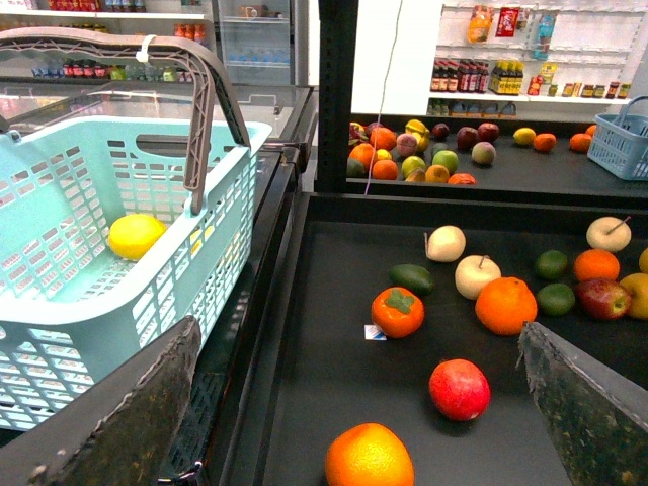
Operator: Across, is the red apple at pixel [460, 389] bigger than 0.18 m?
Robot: No
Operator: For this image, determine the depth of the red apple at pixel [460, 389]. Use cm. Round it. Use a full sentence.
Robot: The camera sees the red apple at pixel [460, 389] at a depth of 52 cm.
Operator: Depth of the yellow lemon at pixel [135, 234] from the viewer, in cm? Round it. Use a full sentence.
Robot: In this image, the depth of the yellow lemon at pixel [135, 234] is roughly 53 cm.
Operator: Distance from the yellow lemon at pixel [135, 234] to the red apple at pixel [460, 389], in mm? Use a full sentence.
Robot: Between the red apple at pixel [460, 389] and the yellow lemon at pixel [135, 234], the distance is 472 mm.
